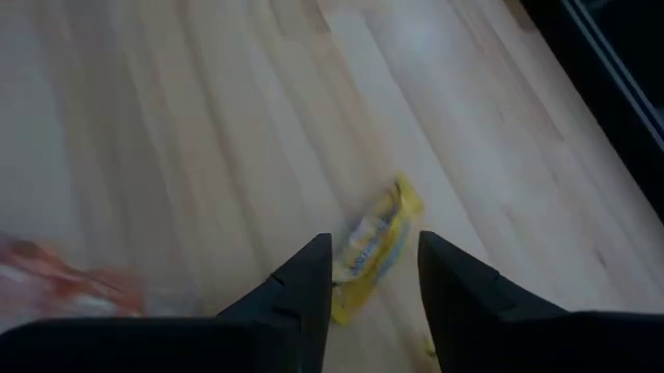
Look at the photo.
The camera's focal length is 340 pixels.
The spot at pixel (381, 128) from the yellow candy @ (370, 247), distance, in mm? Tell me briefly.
Looks like 57 millimetres.

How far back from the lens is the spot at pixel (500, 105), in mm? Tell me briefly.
Roughly 189 millimetres.

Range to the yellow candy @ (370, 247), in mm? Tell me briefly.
I'd estimate 131 millimetres.

